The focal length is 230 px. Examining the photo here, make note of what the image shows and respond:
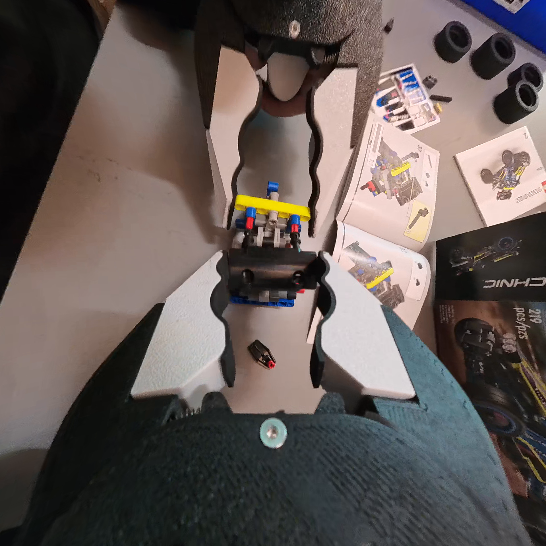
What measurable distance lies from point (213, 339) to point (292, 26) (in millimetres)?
158

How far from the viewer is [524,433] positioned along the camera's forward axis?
17.8 centimetres

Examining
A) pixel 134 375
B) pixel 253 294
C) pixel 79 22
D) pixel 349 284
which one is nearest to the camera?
pixel 134 375

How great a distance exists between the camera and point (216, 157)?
147mm

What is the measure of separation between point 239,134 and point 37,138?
7.01 inches

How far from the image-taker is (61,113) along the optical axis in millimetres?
198

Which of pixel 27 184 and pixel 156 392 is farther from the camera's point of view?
pixel 27 184

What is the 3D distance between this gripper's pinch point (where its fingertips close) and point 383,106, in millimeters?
250

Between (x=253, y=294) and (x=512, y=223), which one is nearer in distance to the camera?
(x=253, y=294)

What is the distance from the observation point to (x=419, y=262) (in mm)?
232

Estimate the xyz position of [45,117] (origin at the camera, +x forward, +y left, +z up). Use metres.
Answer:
(0.191, 0.189, 0.129)

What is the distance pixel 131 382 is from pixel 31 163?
231 mm

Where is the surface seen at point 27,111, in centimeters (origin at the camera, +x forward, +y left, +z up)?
(18.2, 19.5, 12.8)

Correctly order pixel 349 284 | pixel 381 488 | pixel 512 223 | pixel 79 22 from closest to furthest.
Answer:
pixel 381 488 → pixel 349 284 → pixel 512 223 → pixel 79 22

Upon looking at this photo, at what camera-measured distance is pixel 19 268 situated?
0.18m

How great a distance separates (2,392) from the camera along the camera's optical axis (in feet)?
0.55

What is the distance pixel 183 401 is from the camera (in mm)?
63

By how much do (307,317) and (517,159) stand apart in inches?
14.08

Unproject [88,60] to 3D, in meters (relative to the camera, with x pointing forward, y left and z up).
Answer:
(0.213, 0.171, 0.197)

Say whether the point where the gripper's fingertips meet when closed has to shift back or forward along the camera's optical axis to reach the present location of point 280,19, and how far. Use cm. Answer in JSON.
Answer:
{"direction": "back", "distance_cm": 3.6}

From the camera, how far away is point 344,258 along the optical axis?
22.0cm

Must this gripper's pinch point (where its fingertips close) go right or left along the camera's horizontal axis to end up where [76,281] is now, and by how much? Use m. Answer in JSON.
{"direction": "left", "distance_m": 0.158}

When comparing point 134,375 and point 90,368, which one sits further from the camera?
point 90,368

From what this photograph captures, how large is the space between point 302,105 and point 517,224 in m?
0.20

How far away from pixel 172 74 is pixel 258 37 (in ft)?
0.44

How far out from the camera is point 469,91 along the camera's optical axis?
30.1 centimetres

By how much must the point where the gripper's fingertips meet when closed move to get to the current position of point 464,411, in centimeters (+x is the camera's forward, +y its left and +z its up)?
(-9.5, -4.8, -4.9)
